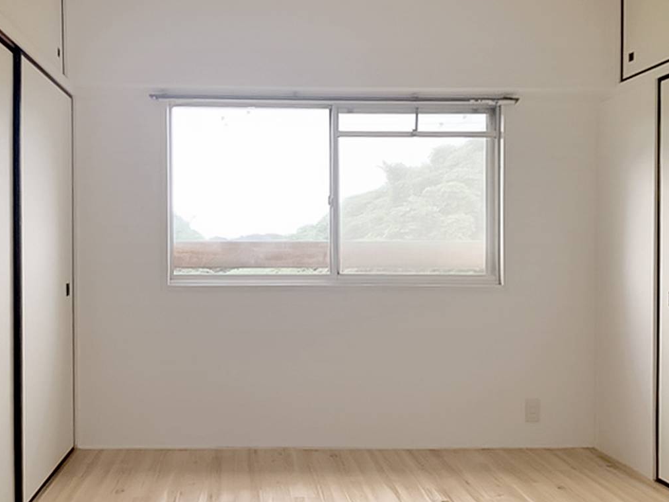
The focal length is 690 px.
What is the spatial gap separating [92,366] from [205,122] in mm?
1604

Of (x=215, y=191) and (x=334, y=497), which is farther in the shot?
(x=215, y=191)

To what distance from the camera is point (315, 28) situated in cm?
394

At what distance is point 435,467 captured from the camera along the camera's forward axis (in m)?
3.84

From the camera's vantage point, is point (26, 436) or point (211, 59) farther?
point (211, 59)

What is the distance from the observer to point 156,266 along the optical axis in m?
4.08

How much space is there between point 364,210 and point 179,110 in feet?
4.23

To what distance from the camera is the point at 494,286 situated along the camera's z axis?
4.20 meters

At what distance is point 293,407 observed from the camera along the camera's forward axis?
13.6 ft

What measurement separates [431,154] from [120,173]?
6.19ft

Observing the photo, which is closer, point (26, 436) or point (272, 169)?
point (26, 436)

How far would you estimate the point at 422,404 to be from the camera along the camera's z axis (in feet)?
13.7

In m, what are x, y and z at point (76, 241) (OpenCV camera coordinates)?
(-1.52, -0.06, 4.03)

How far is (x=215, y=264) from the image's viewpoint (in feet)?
13.8

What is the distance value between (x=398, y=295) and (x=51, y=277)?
1.96m

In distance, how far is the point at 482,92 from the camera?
413cm

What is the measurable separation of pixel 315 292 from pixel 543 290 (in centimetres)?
139

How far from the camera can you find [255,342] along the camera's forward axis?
4125 mm

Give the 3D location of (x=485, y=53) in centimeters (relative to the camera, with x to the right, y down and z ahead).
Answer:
(88, -115, 399)

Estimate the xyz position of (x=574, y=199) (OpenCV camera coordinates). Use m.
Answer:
(1.46, -0.31, 4.20)

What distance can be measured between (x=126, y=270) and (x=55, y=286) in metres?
0.50
